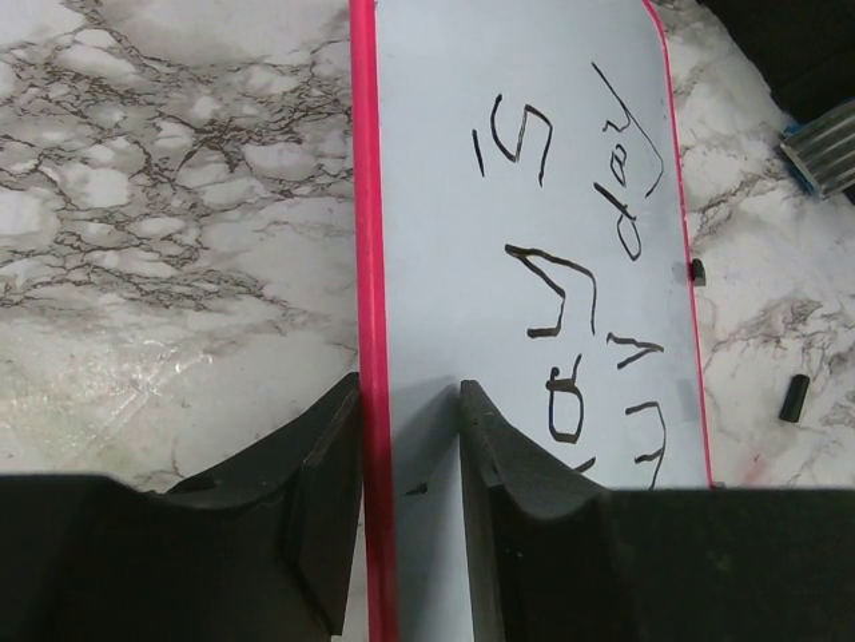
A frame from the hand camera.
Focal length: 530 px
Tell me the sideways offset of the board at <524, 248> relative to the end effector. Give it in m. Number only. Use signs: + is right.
0.040
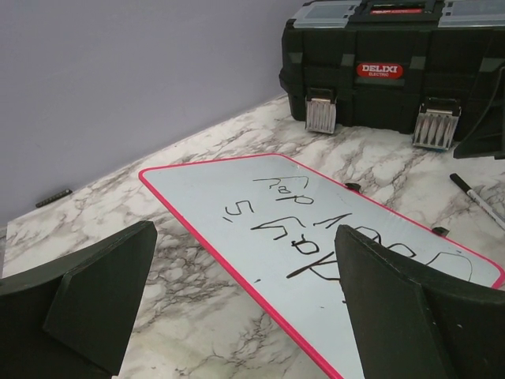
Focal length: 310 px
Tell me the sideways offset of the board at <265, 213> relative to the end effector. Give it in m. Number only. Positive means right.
0.021
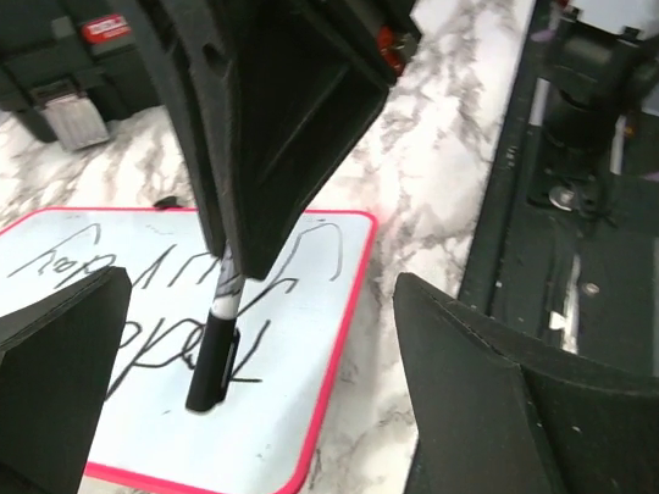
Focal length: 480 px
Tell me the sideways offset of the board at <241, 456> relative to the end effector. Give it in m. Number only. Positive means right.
-0.011
